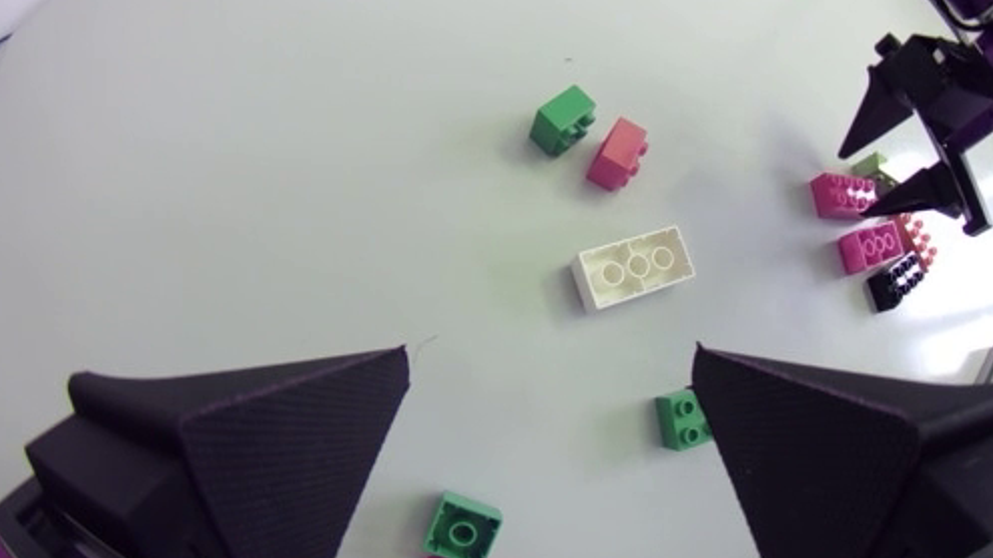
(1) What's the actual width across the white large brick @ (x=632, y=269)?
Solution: Close to 3.3 centimeters.
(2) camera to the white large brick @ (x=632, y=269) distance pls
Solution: Around 25.5 centimeters.
